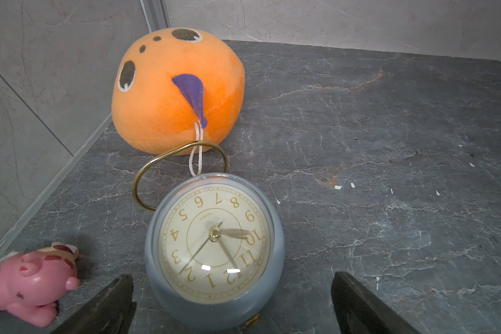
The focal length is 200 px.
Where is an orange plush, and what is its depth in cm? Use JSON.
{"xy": [176, 94], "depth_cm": 14.4}
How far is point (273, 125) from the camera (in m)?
0.241
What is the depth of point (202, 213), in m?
0.126
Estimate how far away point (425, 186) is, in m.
0.186
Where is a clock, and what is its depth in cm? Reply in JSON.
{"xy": [214, 246], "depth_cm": 11.7}
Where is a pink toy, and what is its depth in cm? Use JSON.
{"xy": [28, 284], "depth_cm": 12.2}
